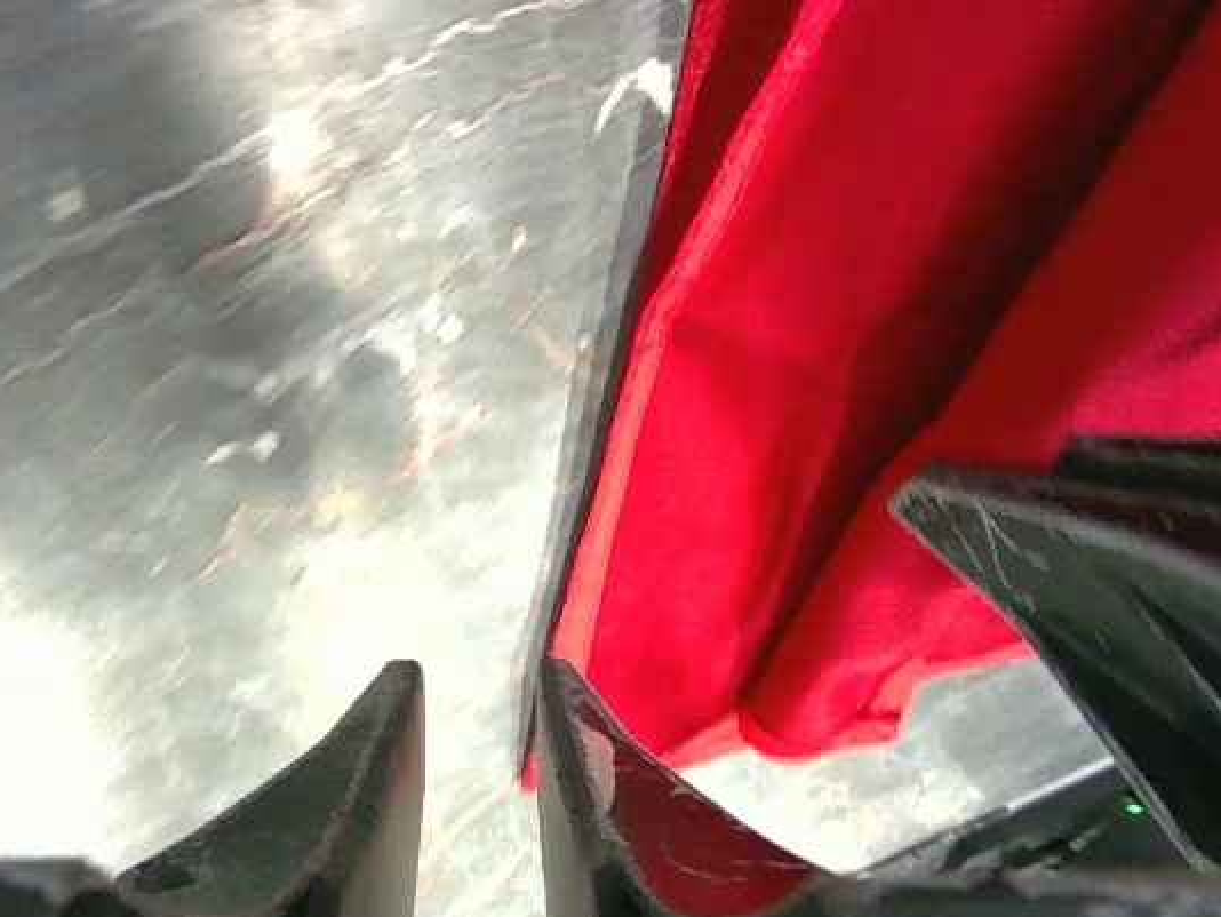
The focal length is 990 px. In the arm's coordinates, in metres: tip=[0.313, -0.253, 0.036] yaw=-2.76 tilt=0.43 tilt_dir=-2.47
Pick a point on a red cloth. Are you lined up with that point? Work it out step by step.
Red cloth: at (1041, 222)
Going straight down, the gripper lands at: (405, 551)
Error right in the picture ≈ 0.123 m
Error up in the picture ≈ 0.037 m
Picture right, in the arm's axes = (cos(yaw), sin(yaw)) = (cos(-2.76), sin(-2.76)) = (-0.928, -0.372)
Picture up, in the arm's axes = (-sin(yaw), cos(yaw)) = (0.372, -0.928)
Move = error right * picture right + error up * picture up = 0.123 * (-0.928, -0.372) + 0.037 * (0.372, -0.928) = (-0.100, -0.080) m
Target = tip + move = (0.313, -0.253) + (-0.100, -0.080) = (0.213, -0.333) m
Distance to move = sqrt((-0.100)^2 + (-0.080)^2) = 0.128 m
Lined up (within 0.02 m)? 0.128 >= 0.02, so no
